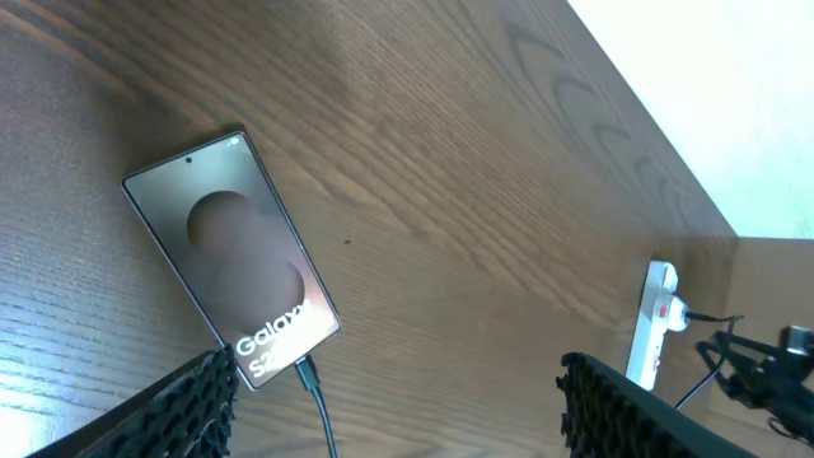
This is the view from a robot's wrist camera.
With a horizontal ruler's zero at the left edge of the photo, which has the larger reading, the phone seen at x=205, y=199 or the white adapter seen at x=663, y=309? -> The white adapter.
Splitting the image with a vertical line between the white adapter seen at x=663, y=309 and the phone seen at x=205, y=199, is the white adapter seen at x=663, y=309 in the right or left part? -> Right.
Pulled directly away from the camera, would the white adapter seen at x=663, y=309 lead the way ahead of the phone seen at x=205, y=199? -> Yes.
